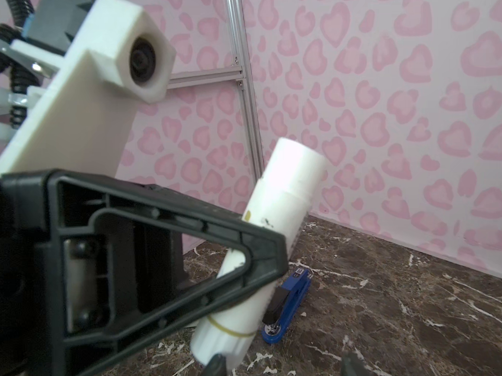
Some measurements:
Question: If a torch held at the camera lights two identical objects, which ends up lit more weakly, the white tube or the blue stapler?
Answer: the blue stapler

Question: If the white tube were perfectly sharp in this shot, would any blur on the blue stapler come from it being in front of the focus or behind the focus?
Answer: behind the focus

